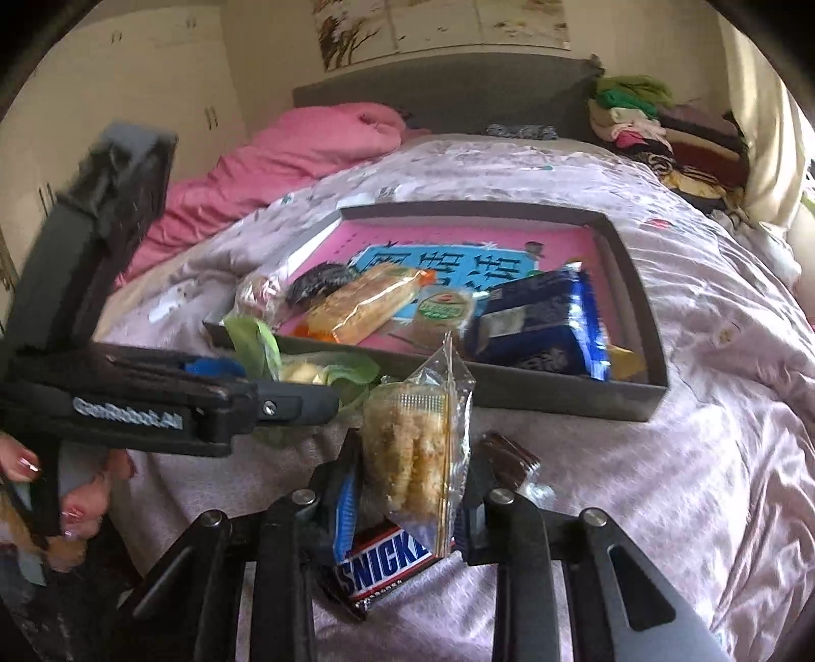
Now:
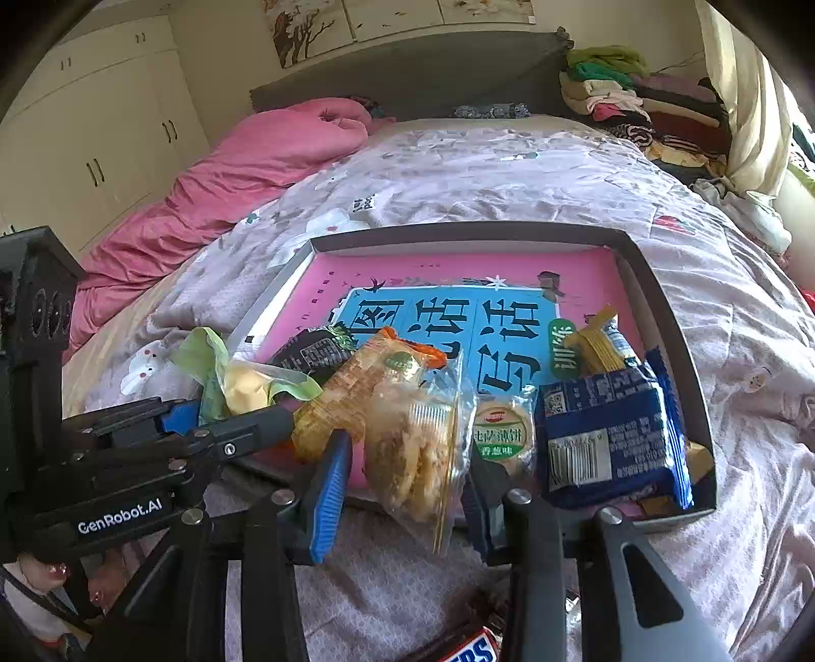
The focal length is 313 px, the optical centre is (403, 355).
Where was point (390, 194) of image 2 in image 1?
[413, 186]
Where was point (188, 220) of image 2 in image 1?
[227, 195]
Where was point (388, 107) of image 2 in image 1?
[422, 119]
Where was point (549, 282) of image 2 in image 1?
[533, 248]
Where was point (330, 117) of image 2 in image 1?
[367, 121]
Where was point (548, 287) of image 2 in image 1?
[532, 251]
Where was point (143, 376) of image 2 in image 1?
[172, 309]
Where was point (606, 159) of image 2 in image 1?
[617, 177]
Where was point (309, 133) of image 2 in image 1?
[346, 132]
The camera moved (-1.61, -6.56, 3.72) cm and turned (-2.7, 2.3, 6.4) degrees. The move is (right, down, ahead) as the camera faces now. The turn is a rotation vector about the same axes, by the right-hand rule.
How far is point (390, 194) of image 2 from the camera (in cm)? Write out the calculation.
Same point in image 1: (413, 186)
Lens distortion: too large to triangulate
Depth by eye ≈ 42.5 cm
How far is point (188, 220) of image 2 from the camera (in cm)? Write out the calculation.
Same point in image 1: (227, 195)
Lens distortion: too large to triangulate
Depth by eye ≈ 50.8 cm
